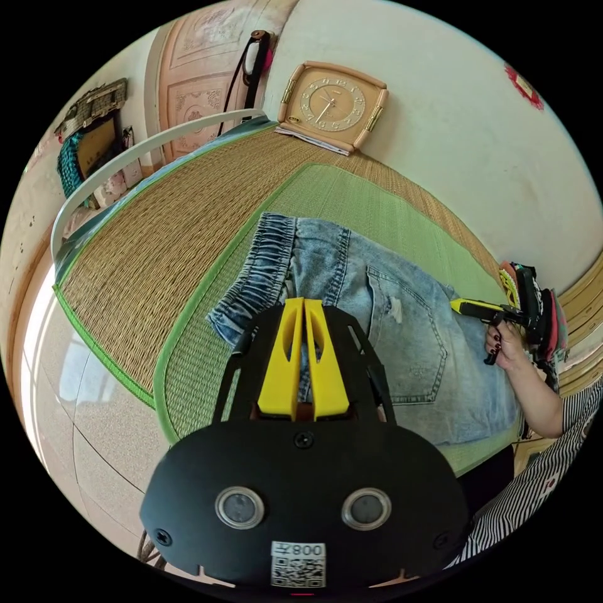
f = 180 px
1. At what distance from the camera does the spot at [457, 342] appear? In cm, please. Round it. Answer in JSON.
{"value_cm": 29}
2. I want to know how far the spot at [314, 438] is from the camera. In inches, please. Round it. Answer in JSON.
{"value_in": 2}
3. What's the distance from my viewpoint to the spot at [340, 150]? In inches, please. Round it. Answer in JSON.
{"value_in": 21}
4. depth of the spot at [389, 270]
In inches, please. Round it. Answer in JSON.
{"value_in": 11}
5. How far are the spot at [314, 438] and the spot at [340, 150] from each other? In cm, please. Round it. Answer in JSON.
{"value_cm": 86}
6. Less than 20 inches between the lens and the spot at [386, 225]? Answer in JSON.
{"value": true}
